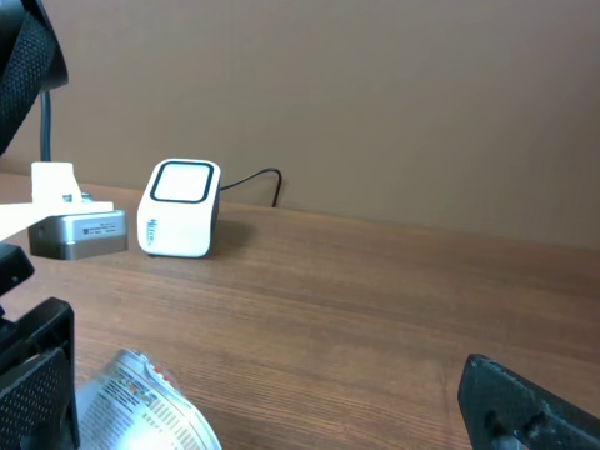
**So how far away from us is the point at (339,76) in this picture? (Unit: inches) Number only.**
21.9

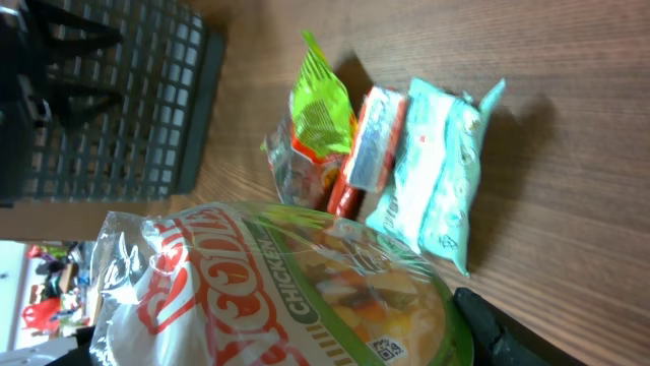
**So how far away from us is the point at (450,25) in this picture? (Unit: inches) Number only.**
10.0

